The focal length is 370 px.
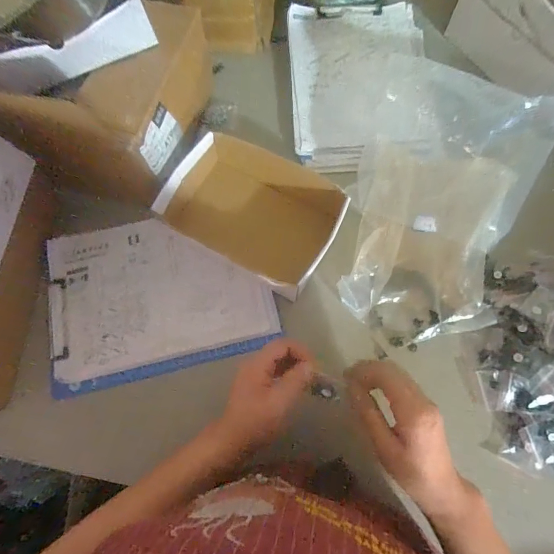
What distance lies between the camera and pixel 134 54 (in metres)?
0.493

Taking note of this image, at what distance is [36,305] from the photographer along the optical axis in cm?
51.7

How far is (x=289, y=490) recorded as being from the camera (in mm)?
293

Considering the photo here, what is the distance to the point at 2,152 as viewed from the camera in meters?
0.367

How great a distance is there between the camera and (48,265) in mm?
518

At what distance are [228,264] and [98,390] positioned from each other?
0.783 feet

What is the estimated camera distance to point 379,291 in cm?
47.4

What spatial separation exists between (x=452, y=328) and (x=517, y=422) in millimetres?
132

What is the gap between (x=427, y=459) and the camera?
12.75 inches

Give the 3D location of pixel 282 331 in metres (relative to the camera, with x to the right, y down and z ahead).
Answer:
(0.008, 0.073, 0.495)

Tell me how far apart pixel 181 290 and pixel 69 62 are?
0.312m

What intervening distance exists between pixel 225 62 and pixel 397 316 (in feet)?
1.679

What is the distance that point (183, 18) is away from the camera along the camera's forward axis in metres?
0.500

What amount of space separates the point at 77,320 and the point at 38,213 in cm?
15.8

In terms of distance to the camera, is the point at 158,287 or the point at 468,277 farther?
the point at 158,287

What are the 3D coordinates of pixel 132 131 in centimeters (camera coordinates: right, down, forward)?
(-17.7, -17.8, 44.8)

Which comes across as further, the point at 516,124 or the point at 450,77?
the point at 450,77

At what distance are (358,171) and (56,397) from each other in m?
0.505

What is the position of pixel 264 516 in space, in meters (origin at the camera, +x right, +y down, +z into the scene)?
(-0.009, 0.168, 0.257)

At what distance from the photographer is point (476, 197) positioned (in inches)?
18.33
